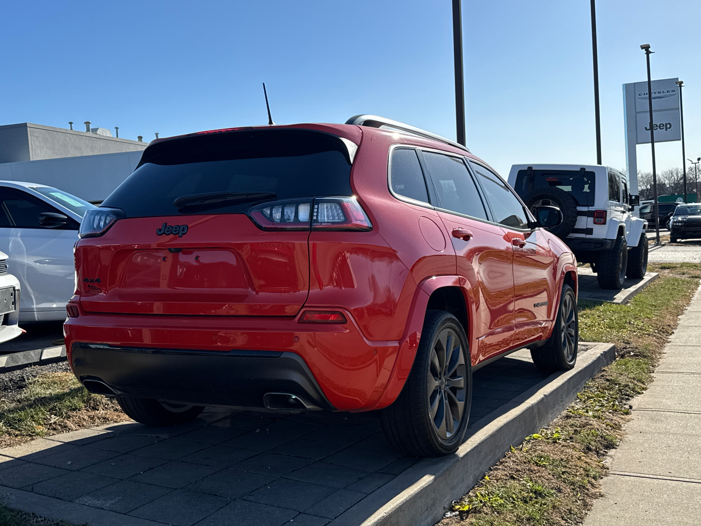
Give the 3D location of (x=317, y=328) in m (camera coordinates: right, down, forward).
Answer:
(-0.14, 0.28, 3.03)

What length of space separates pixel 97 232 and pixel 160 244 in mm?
462

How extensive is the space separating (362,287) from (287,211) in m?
0.47

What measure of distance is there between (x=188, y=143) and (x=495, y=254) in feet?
6.50

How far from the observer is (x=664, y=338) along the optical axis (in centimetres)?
863

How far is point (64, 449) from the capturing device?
12.8 feet

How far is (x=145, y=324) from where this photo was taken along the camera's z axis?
3.27 metres

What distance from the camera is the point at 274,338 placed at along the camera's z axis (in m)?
3.03

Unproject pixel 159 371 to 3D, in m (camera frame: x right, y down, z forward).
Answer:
(-0.87, 0.50, 3.25)

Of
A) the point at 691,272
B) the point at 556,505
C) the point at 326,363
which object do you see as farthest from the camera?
the point at 691,272

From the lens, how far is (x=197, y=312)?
320 centimetres

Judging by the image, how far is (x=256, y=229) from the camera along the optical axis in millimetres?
3134

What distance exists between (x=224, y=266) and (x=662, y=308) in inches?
368

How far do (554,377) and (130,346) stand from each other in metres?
3.60

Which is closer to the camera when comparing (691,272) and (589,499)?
(589,499)

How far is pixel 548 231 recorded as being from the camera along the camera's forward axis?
6.35 meters

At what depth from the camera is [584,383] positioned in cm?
614

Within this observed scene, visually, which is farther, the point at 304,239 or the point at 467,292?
the point at 467,292

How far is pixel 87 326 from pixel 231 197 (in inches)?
37.8

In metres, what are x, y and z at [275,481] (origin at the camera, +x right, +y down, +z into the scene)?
(-0.35, 1.03, 3.37)

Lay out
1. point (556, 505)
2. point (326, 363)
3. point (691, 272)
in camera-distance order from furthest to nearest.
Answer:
1. point (691, 272)
2. point (556, 505)
3. point (326, 363)

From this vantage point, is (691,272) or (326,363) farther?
(691,272)

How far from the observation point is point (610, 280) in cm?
1293
